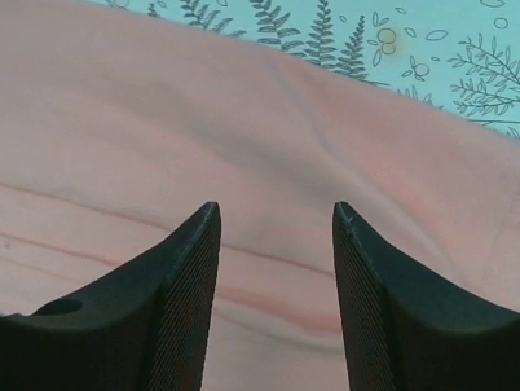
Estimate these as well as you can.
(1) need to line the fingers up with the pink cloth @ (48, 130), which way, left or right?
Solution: Going by the photo, left.
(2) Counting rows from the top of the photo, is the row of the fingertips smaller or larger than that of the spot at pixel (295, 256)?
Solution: The row number is smaller for the fingertips.
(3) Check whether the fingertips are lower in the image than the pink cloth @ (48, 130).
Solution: Yes.
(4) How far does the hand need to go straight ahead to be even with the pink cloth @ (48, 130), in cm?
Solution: About 9.2 centimetres, forward only.
